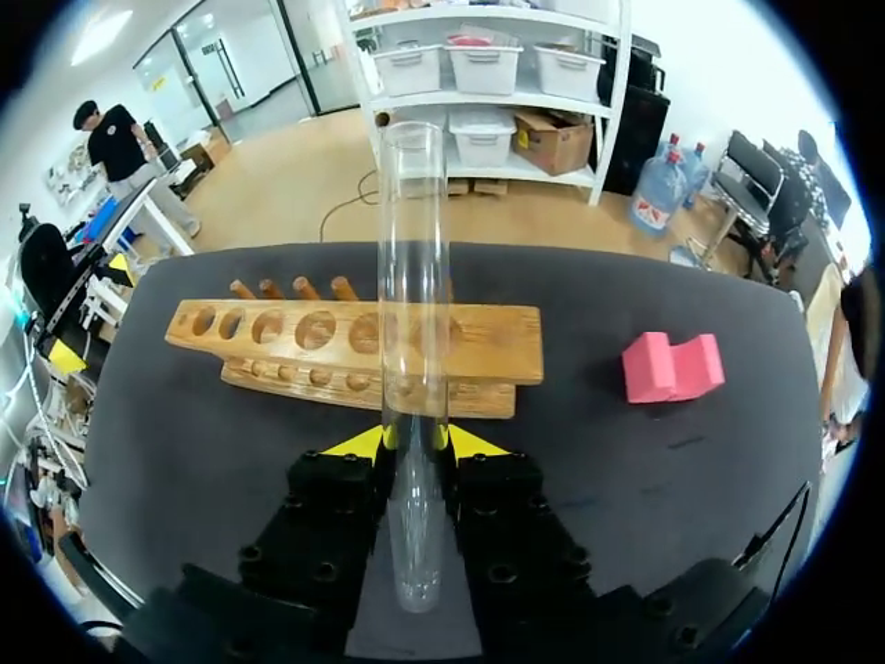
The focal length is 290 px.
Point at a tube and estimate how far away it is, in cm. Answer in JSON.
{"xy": [412, 249], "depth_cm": 9.5}
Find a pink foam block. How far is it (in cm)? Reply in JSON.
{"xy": [661, 372], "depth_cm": 14.4}
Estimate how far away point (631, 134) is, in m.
1.00
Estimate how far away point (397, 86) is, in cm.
93.9
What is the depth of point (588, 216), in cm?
128.8
